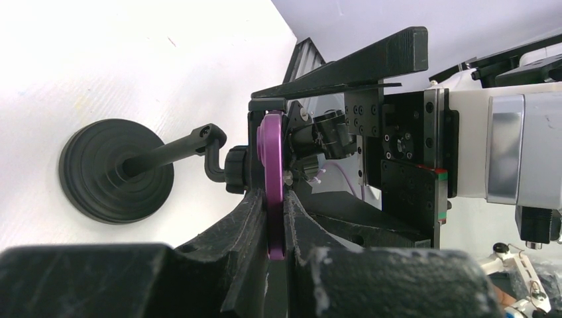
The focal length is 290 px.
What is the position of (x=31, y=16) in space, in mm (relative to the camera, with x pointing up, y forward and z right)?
(139, 272, -242)

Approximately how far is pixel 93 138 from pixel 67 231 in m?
0.092

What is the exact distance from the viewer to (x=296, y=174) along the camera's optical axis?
0.561 meters

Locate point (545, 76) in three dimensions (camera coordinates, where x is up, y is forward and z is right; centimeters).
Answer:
(6.3, 20.8, 19.1)

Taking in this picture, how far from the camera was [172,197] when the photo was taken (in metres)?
0.356

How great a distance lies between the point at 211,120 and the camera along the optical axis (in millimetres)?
429

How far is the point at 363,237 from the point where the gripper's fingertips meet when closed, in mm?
73

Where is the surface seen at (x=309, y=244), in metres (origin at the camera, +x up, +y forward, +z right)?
(-0.023, 0.079, 0.007)

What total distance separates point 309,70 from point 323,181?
274 millimetres

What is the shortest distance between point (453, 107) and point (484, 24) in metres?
0.634

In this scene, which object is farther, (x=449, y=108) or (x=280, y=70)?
(x=280, y=70)

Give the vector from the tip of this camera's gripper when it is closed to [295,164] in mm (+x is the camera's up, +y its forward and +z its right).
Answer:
(12, 411, 25)

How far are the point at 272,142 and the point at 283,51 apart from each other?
55.7 cm

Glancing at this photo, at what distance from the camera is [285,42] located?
2.101 ft

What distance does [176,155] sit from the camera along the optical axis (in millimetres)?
271

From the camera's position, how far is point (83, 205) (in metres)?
0.275

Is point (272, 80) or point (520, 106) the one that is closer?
point (520, 106)

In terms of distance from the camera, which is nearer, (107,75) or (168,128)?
(107,75)

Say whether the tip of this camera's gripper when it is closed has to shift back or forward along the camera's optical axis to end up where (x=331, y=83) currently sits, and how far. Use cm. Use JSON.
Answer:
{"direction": "forward", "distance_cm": 3.3}

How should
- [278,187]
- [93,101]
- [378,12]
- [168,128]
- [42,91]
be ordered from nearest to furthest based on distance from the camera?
[278,187] → [42,91] → [93,101] → [168,128] → [378,12]

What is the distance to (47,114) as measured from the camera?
26.8cm

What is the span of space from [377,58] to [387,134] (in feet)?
0.181

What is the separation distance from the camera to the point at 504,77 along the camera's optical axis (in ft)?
0.760

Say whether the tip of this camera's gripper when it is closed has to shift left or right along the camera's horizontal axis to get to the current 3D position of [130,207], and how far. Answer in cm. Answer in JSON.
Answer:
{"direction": "left", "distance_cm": 15.9}

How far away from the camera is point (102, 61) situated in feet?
1.039

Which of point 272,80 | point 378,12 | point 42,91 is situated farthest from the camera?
point 378,12

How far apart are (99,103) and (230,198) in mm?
209
